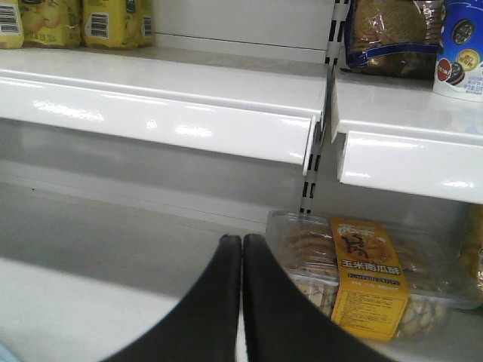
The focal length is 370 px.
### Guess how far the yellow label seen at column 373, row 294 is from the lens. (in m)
It's 0.404 m away.

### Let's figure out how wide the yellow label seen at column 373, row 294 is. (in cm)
I'd put it at 7.2 cm.

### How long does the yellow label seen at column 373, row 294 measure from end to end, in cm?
About 15.2 cm.

